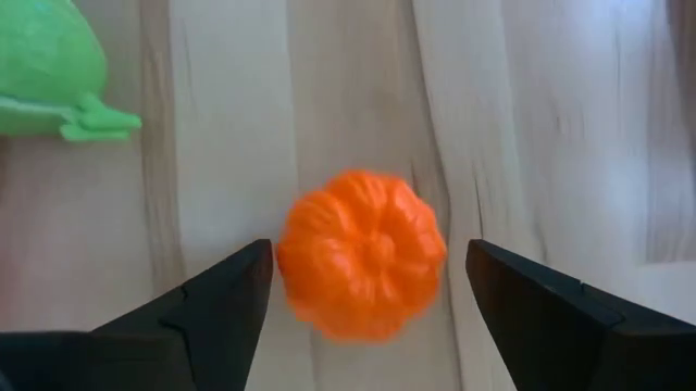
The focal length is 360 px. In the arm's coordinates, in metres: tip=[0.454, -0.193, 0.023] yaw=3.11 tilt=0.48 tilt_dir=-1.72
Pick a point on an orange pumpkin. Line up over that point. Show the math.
Orange pumpkin: at (361, 248)
Going straight down, the gripper lands at: (380, 254)
Gap right in the image: about -0.006 m
Gap up in the image: about 0.002 m
Image right, in the arm's axes = (cos(yaw), sin(yaw)) = (cos(3.11), sin(3.11)) = (-1.000, 0.032)
Image up, in the arm's axes = (-sin(yaw), cos(yaw)) = (-0.032, -1.000)
Move = gap right * image right + gap up * image up = -0.006 * (-1.000, 0.032) + 0.002 * (-0.032, -1.000) = (0.006, -0.002) m
New position = tip + move = (0.454, -0.193) + (0.006, -0.002) = (0.460, -0.195) m
Distance to move = sqrt(0.006^2 + (-0.002)^2) = 0.006 m
Lined up already (within 0.02 m)? 0.006 < 0.02, so yes
